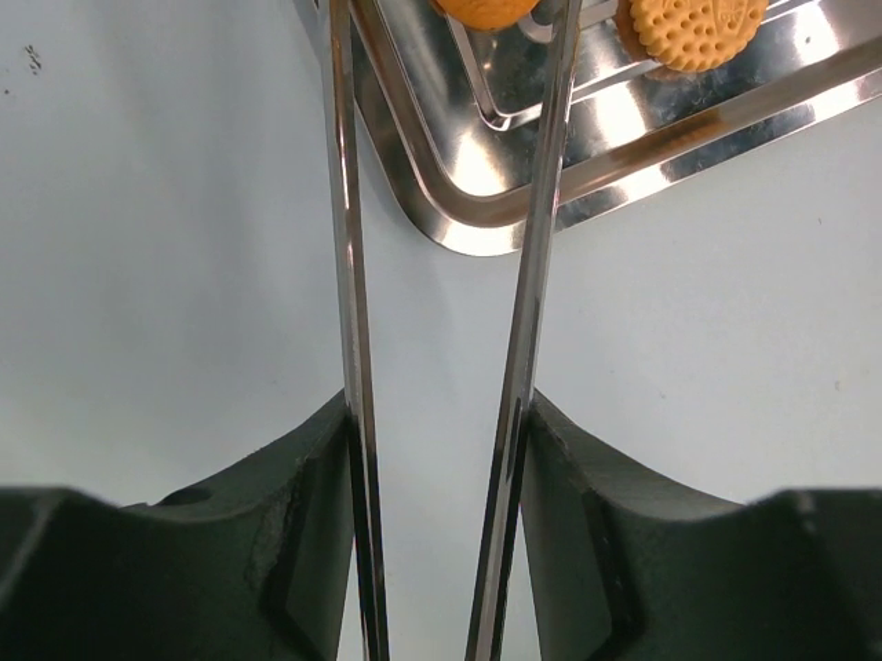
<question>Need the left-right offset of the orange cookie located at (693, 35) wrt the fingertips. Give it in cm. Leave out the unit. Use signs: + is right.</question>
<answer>+8.7</answer>
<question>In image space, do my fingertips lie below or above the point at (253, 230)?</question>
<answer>below</answer>
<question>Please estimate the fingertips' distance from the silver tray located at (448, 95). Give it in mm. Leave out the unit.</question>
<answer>110</answer>
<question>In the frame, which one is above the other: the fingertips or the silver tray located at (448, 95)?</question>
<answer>the silver tray located at (448, 95)</answer>
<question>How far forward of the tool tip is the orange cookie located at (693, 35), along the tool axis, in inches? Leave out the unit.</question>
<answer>4.4</answer>
